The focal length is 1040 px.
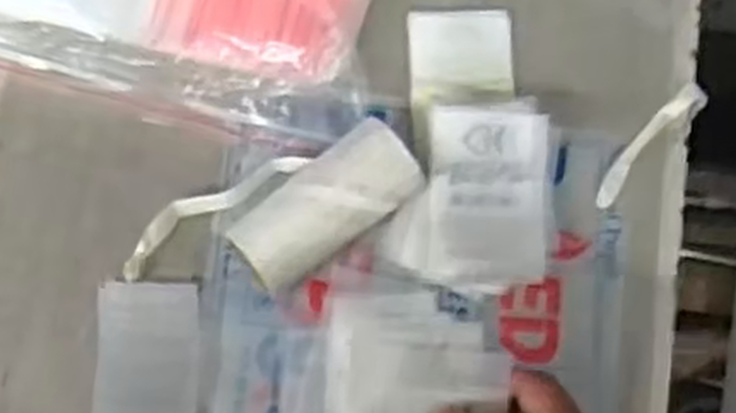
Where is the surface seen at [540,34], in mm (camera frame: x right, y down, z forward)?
(98, -97, 597)

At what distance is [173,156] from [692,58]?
0.977 ft

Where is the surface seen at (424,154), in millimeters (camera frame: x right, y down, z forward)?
(30, -28, 560)

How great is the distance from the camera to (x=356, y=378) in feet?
1.750

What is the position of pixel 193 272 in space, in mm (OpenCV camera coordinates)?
(-94, 36, 559)

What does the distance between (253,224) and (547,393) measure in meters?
0.171

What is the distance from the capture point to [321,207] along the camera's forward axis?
52.7 cm

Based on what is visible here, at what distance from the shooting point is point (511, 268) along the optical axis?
21.78 inches

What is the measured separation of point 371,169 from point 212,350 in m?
0.128

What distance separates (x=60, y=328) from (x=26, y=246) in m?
0.048

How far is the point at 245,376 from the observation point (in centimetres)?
54.6

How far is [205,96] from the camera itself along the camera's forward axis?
569 millimetres

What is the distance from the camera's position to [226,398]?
540mm

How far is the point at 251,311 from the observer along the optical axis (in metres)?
0.554

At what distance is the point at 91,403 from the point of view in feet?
1.780

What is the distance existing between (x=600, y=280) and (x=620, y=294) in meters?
0.013

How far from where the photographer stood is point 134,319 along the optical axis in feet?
1.792

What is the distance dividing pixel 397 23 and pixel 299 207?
130 mm
